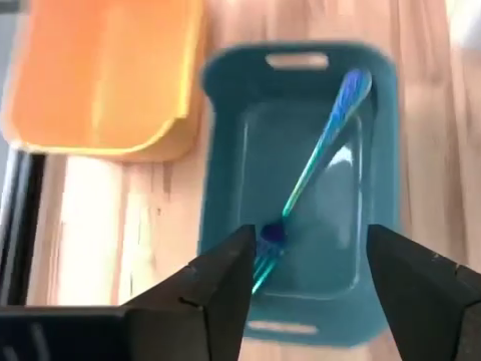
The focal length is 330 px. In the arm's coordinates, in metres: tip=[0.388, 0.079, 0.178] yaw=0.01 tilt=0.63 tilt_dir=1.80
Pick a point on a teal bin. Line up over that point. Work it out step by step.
Teal bin: at (225, 201)
Spot straight below the gripper: (331, 258)
Offset right in the picture ~ -0.091 m
Offset up in the picture ~ 0.050 m
Picture right, in the arm's axes = (cos(yaw), sin(yaw)) = (cos(0.01), sin(0.01)) = (1.000, 0.010)
Picture up, in the arm's axes = (-sin(yaw), cos(yaw)) = (-0.010, 1.000)
Move = offset right * picture right + offset up * picture up = -0.091 * (1.000, 0.010) + 0.050 * (-0.010, 1.000) = (-0.091, 0.049) m
Target = tip + move = (0.388, 0.079) + (-0.091, 0.049) = (0.297, 0.128) m
Length of the move = sqrt((-0.091)**2 + 0.049**2) = 0.103 m
Lined up already (within 0.02 m)? 0.103 >= 0.02, so no
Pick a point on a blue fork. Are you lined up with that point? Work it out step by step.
Blue fork: at (308, 175)
Spot straight below the gripper: (331, 258)
Offset right in the picture ~ -0.018 m
Offset up in the picture ~ 0.073 m
Picture right, in the arm's axes = (cos(yaw), sin(yaw)) = (cos(0.01), sin(0.01)) = (1.000, 0.010)
Picture up, in the arm's axes = (-sin(yaw), cos(yaw)) = (-0.010, 1.000)
Move = offset right * picture right + offset up * picture up = -0.018 * (1.000, 0.010) + 0.073 * (-0.010, 1.000) = (-0.019, 0.073) m
Target = tip + move = (0.388, 0.079) + (-0.019, 0.073) = (0.369, 0.152) m
Length of the move = sqrt((-0.019)**2 + 0.073**2) = 0.075 m
Lined up (within 0.02 m)? 0.075 >= 0.02, so no
